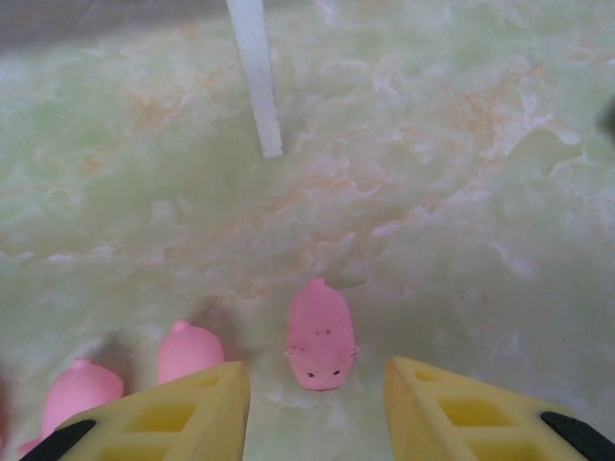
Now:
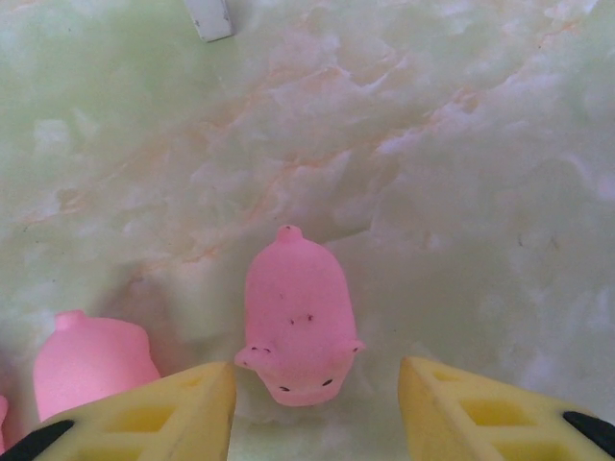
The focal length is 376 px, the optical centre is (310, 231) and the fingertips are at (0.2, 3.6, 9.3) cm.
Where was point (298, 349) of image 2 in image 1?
[320, 349]
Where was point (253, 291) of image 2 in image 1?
[293, 314]
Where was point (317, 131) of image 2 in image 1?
[334, 219]
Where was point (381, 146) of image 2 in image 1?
[375, 231]
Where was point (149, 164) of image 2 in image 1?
[225, 233]
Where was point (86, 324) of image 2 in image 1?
[190, 329]
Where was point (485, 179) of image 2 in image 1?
[441, 255]
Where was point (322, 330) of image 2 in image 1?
[335, 340]
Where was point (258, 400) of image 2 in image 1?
[289, 388]
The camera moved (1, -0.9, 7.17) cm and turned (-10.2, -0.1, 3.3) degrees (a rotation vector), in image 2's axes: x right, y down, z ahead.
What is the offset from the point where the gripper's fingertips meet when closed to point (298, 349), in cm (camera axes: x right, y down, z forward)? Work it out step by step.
Match in image 1: (320, 349)
Lens distortion: small
Without the rotation = (320, 349) rotated by (10.2, 0.1, -3.3) degrees = (325, 278)
Shift in y = 278 - 349 = -71 px
Pixels from centre = 278 - 231 = 47 px
Depth = (focal length · move down - pixels from centre · move ahead) / shift = (376 · (-0.9) - 47 · 7.17) / (-71) = (-338.4 - 336.99) / (-71) = -675.39 / (-71) = 9.5 cm
Right of the camera = (x - centre x) · depth / focal length = (298 - 310) · 9.5 / 376 = -0.3 cm
Down from the camera = (y - centre y) · depth / focal length = (349 - 231) · 9.5 / 376 = 3.0 cm
Offset = (right, down, depth) - fingertips = (-0.3, 3.0, 9.5) - (0.2, 3.6, 9.3) = (-0.5, -0.6, 0.2) cm
Would closing now pinch that exact spot? yes
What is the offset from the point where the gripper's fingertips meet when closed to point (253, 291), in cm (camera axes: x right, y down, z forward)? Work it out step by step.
Match in image 1: (293, 314)
Lens distortion: small
Without the rotation = (293, 314) rotated by (10.2, 0.1, -3.3) degrees = (297, 247)
Shift in x = 297 - 253 = 44 px
Pixels from centre = 297 - 310 = -13 px
Depth = (focal length · move right - pixels from centre · move ahead) / shift = (376 · 1 - (-13) · 7.17) / 44 = (376 - (-93.21)) / 44 = 469.21 / 44 = 10.7 cm
Right of the camera = (x - centre x) · depth / focal length = (253 - 310) · 10.7 / 376 = -1.6 cm
Down from the camera = (y - centre y) · depth / focal length = (291 - 231) · 10.7 / 376 = 1.7 cm
Offset = (right, down, depth) - fingertips = (-1.6, 1.7, 10.7) - (0.2, 3.6, 9.3) = (-1.8, -1.9, 1.4) cm
Would closing now pinch that exact spot? no
